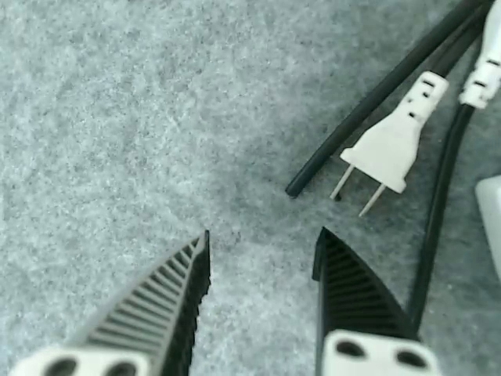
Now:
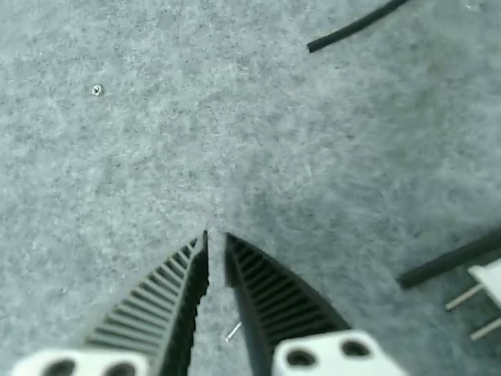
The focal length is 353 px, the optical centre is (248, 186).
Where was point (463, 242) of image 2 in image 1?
[329, 131]
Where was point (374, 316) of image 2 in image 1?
[278, 232]
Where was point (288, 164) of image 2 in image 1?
[154, 125]
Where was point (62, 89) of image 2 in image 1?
out of view
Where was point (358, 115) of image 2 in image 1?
[196, 50]
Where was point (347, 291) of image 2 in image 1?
[248, 220]
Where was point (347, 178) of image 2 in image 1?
[209, 116]
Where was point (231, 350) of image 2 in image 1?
hidden
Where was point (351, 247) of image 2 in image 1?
[236, 179]
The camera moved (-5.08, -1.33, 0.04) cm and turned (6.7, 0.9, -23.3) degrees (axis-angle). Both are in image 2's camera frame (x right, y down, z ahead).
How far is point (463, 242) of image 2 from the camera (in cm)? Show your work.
Match in image 1: (329, 131)
Lens distortion: small
Without the rotation = (329, 131) rotated by (-6.7, -0.9, 23.3) degrees = (330, 207)
Disparity in x = 330 − 463 = -133 px
Pixels from centre = 330 − 248 = 82 px
Depth = (focal length × move right − pixels from centre × move ahead) / disparity = (353 × (-5.08) − 82 × 0.04) / (-133) = (-1793.24 − 3.28) / (-133) = -1796.52 / (-133) = 13.5 cm
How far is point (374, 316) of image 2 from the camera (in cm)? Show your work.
Match in image 1: (278, 232)
Lens distortion: small
Without the rotation = (278, 232) rotated by (-6.7, -0.9, 23.3) degrees = (244, 281)
Disparity in x = 244 − 374 = -130 px
Pixels from centre = 244 − 248 = -4 px
Depth = (focal length × move right − pixels from centre × move ahead) / disparity = (353 × (-5.08) − (-4) × 0.04) / (-130) = (-1793.24 − (-0.16)) / (-130) = -1793.08 / (-130) = 13.8 cm
